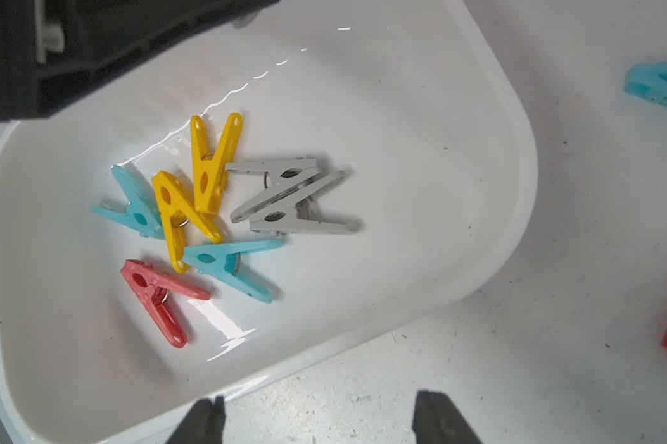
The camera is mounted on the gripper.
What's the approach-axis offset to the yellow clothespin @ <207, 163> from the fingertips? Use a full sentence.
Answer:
For the fingertips to be even with the yellow clothespin @ <207, 163>, the arm must advance 6.0 in.
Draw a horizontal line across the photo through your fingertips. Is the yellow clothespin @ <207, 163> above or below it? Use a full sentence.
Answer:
In the photo, the yellow clothespin @ <207, 163> is above the fingertips.
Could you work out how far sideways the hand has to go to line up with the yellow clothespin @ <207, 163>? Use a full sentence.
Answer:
To line the gripper up with the yellow clothespin @ <207, 163>, it needs to move 1.8 in left.
